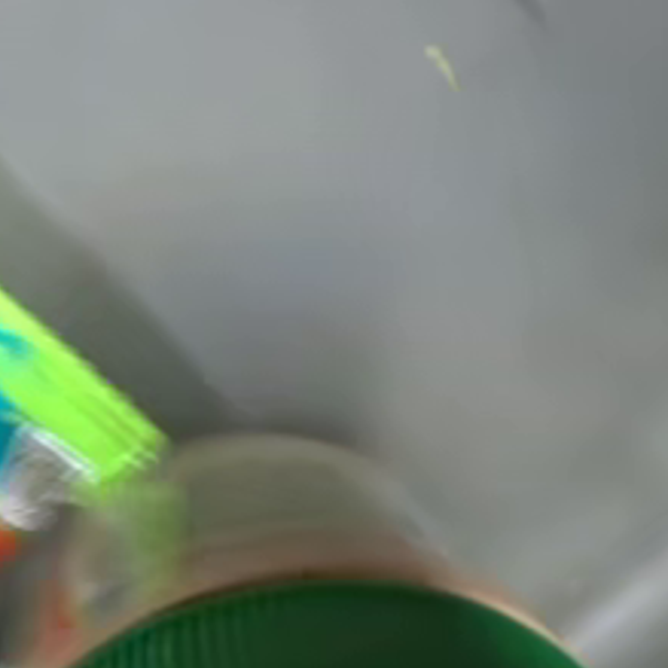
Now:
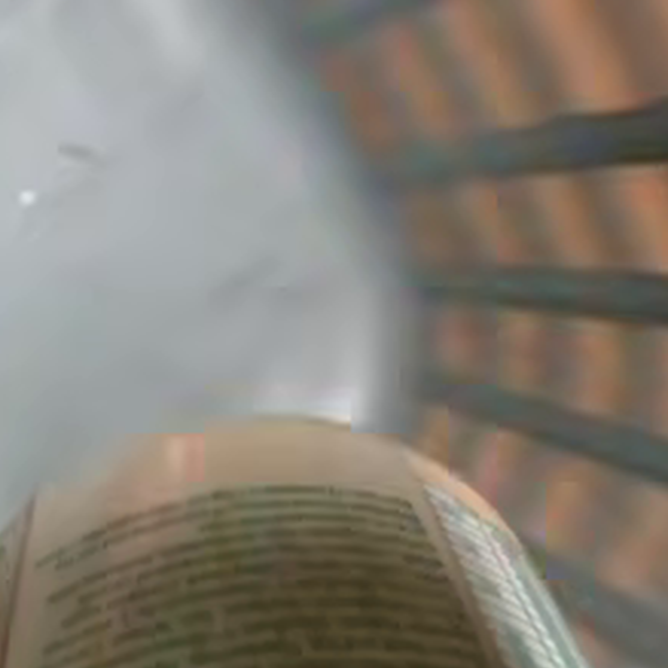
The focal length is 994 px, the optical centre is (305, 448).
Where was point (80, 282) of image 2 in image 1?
[522, 215]
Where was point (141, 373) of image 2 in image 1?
[579, 363]
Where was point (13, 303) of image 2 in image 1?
[426, 237]
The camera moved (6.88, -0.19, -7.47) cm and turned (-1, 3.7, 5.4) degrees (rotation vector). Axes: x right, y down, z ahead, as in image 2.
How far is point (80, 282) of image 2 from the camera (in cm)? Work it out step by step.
Match in image 1: (522, 215)
Lens distortion: small
Without the rotation = (522, 215) rotated by (1, -3.7, -5.4) degrees = (433, 183)
Disparity in x = 433 - 80 = 353 px
Pixels from centre = 433 - 305 = 128 px
Depth = (focal length * move right - pixels from centre * move ahead) / disparity = (994 * 6.88 - 128 * (-7.47)) / 353 = (6838.72 - (-956.16)) / 353 = 7794.88 / 353 = 22.1 cm
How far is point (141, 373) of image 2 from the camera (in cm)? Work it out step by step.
Match in image 1: (579, 363)
Lens distortion: small
Without the rotation = (579, 363) rotated by (1, -3.7, -5.4) degrees = (502, 325)
Disparity in x = 502 - 141 = 361 px
Pixels from centre = 502 - 305 = 197 px
Depth = (focal length * move right - pixels from centre * move ahead) / disparity = (994 * 6.88 - 197 * (-7.47)) / 361 = (6838.72 - (-1471.59)) / 361 = 8310.31 / 361 = 23.0 cm
